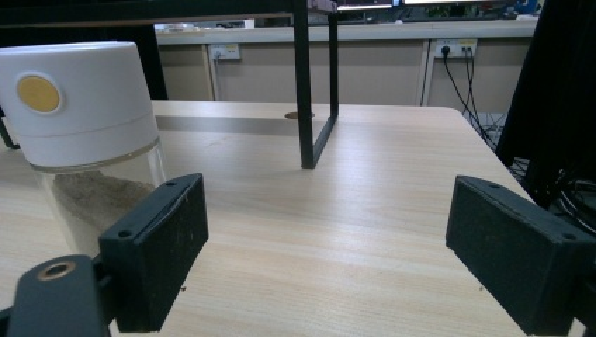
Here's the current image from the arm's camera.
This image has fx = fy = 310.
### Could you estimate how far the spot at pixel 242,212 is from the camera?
296 millimeters

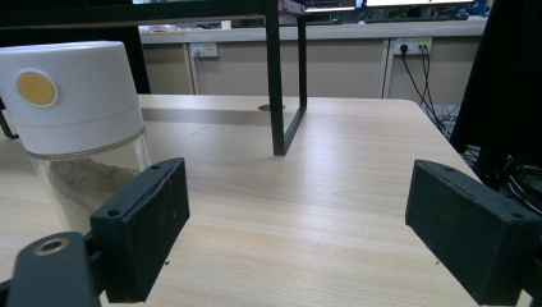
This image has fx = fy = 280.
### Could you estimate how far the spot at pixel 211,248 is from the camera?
225 millimeters

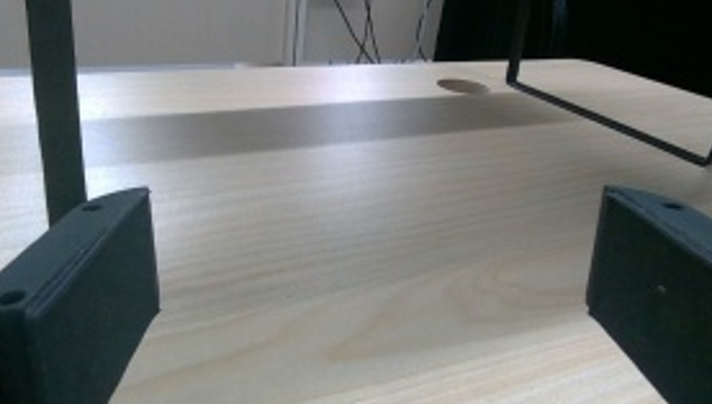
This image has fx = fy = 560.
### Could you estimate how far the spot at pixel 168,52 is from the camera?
1420 millimeters

